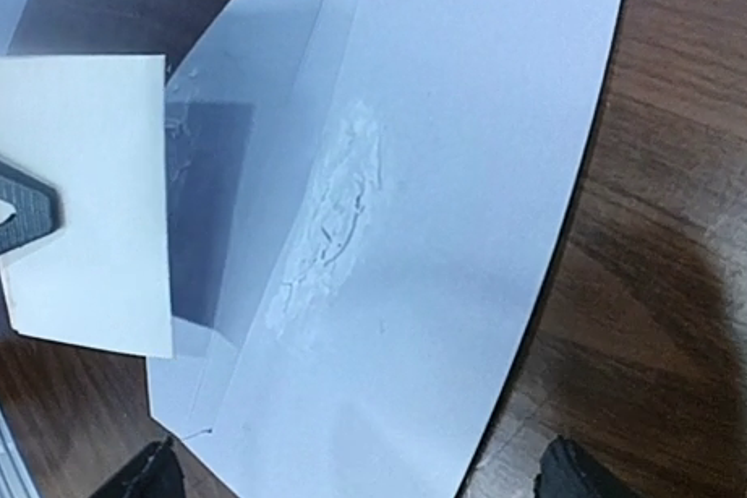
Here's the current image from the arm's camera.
(1) If a cloth is pulled across the picture starting from the right edge, which gets covered first: the letter located at (85, 203) or the envelope located at (441, 203)?
A) the letter
B) the envelope
Solution: B
(2) Which side of the envelope located at (441, 203) would I tap, left or right as seen in the image, to move it closer to the letter located at (85, 203)?
A) right
B) left
Solution: A
